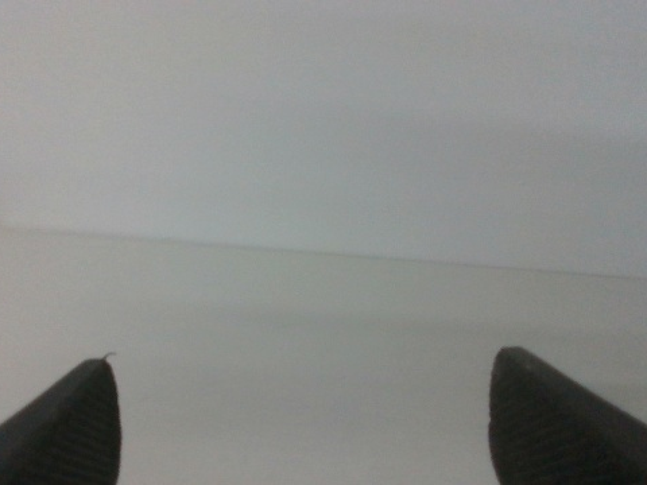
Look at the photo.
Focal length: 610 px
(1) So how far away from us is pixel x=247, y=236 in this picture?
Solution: Around 66.7 cm.
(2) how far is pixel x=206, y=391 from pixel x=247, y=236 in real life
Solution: Roughly 20.7 cm in a straight line.
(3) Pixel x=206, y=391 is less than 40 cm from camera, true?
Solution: no
